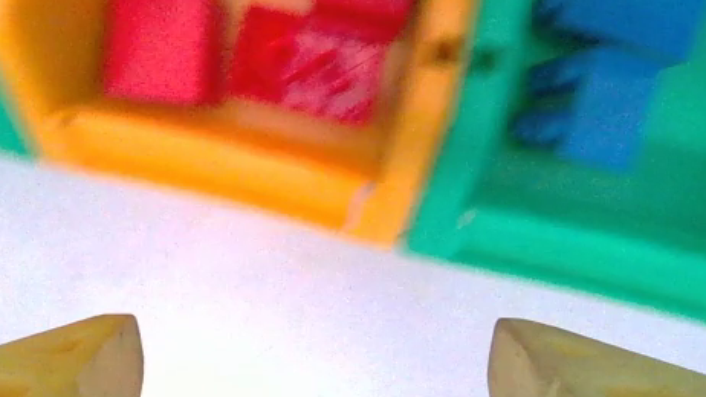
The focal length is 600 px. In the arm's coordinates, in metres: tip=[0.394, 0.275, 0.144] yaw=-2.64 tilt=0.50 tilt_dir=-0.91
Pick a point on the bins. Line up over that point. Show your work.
Bins: at (266, 176)
Where the gripper would land: (341, 246)
Error right in the picture ≈ -0.021 m
Error up in the picture ≈ 0.022 m
Picture right, in the arm's axes = (cos(yaw), sin(yaw)) = (cos(-2.64), sin(-2.64)) = (-0.877, -0.481)
Picture up, in the arm's axes = (-sin(yaw), cos(yaw)) = (0.481, -0.877)
Move = error right × picture right + error up × picture up = -0.021 × (-0.877, -0.481) + 0.022 × (0.481, -0.877) = (0.029, -0.009) m
New position = tip + move = (0.394, 0.275) + (0.029, -0.009) = (0.423, 0.266) m
Distance to move = √(0.029² + (-0.009)²) = 0.030 m
Lined up before the move (within 0.02 m)? 0.030 ≥ 0.02, so no
